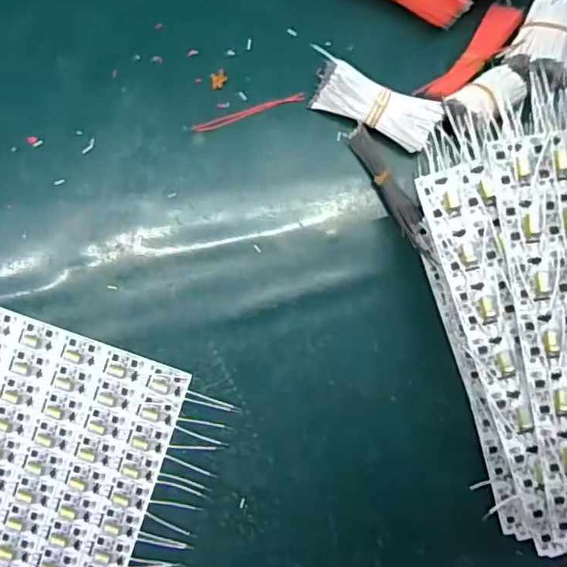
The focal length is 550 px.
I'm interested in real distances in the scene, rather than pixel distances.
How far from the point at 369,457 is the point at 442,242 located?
16.7cm

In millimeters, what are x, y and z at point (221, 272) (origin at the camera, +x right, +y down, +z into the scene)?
(-49, -8, 419)

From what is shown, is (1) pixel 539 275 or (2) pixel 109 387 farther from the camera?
(2) pixel 109 387

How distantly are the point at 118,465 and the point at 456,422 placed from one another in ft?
0.826

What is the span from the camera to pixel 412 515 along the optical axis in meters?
0.408

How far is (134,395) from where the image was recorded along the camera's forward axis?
0.400 meters

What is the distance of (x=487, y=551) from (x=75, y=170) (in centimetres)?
41.7

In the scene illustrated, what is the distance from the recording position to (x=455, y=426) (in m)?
0.411

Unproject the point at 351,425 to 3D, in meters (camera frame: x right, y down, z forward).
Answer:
(0.049, 0.106, 0.411)

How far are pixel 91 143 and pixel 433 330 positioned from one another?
296mm

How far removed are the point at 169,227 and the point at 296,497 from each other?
0.225 m

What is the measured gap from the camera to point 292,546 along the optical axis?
1.318 ft

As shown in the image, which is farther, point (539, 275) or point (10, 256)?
point (10, 256)

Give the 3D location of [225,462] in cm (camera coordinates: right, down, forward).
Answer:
(-4.4, 13.5, 40.3)

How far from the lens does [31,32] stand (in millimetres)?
414

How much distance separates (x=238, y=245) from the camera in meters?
0.420

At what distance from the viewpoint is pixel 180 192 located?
1.380 feet

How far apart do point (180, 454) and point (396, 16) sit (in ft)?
1.206

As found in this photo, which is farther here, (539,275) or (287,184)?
(287,184)

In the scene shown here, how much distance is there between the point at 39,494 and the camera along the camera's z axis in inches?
15.31

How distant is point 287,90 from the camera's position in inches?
16.63
